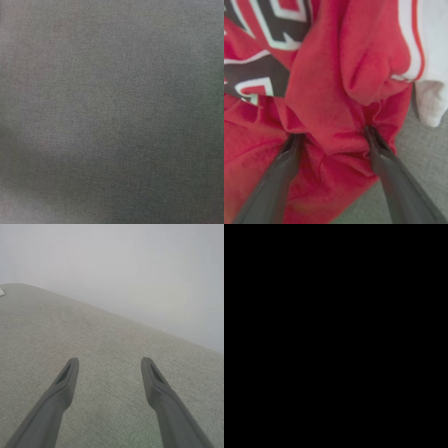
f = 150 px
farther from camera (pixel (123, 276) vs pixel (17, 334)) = pixel (123, 276)
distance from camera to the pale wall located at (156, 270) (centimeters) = 38.2
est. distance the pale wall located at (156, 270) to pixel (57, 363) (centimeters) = 32.0
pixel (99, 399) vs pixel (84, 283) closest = pixel (99, 399)
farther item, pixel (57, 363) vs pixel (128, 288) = pixel (128, 288)
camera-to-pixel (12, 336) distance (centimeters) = 26.7
